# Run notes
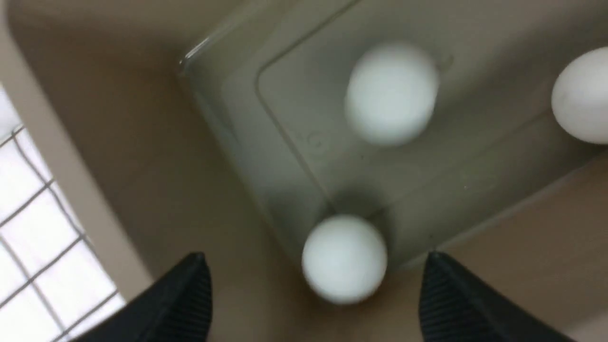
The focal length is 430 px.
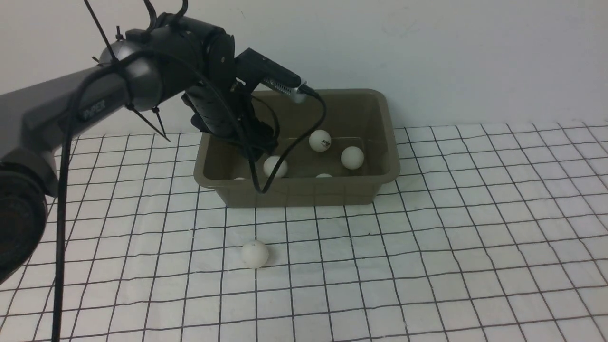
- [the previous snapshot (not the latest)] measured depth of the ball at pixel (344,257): 23.1 centimeters
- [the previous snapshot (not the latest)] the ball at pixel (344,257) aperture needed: 4.8 centimeters
